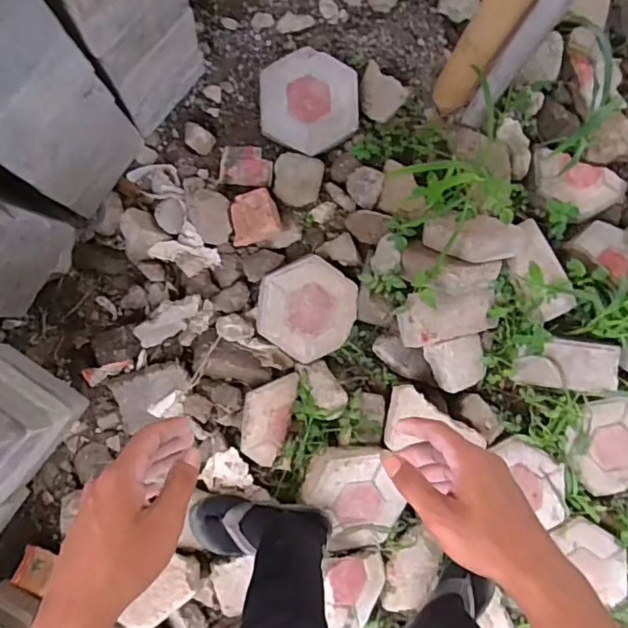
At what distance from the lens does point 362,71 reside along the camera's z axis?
114.3cm

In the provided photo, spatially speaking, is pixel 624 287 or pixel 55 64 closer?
pixel 55 64

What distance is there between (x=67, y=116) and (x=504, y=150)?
0.84m

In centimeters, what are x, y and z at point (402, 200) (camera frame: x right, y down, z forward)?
(18.2, -23.3, 110.3)

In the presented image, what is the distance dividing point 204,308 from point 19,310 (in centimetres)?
34.8

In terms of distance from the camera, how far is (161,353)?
1113 millimetres

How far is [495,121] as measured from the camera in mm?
1145

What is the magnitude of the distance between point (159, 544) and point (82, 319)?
2.794ft

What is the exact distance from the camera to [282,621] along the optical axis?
0.73 meters

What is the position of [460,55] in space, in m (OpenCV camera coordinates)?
(0.279, -0.493, 1.022)

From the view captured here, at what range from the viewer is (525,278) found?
3.568 ft

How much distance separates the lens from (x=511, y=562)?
0.35 m

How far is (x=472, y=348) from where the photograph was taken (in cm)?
113.2

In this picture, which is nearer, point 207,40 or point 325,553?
point 325,553

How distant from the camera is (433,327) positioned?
108.8 cm

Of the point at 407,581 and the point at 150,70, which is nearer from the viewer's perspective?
the point at 150,70

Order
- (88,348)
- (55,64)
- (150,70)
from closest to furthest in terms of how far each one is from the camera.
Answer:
1. (55,64)
2. (150,70)
3. (88,348)

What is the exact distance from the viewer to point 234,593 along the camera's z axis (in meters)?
1.05

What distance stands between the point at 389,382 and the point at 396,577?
395 millimetres

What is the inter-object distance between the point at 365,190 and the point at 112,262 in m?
0.55

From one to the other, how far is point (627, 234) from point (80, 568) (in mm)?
1204

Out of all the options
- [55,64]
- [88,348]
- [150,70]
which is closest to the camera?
[55,64]

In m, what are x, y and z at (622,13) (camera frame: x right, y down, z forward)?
(0.683, -0.666, 1.191)
